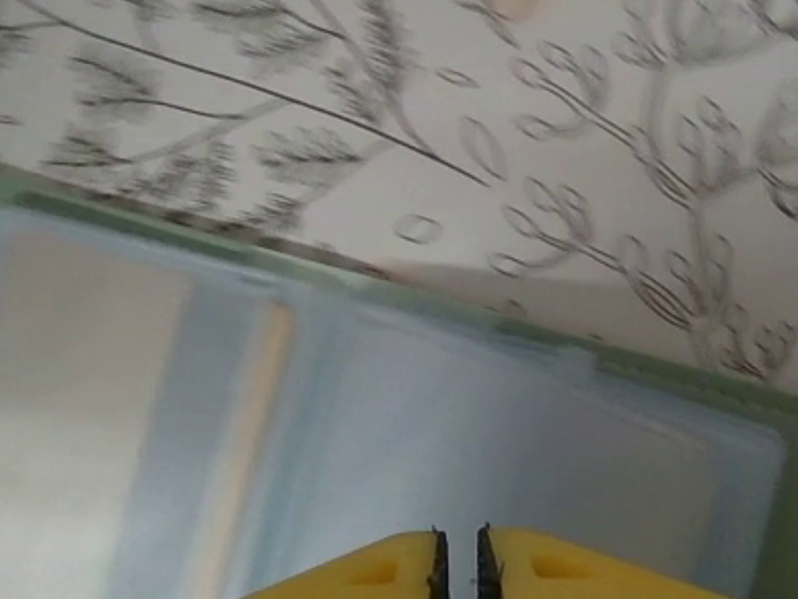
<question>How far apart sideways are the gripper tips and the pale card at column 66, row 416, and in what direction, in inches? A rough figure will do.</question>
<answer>left by 3 inches</answer>
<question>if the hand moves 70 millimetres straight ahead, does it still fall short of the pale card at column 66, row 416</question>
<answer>no</answer>
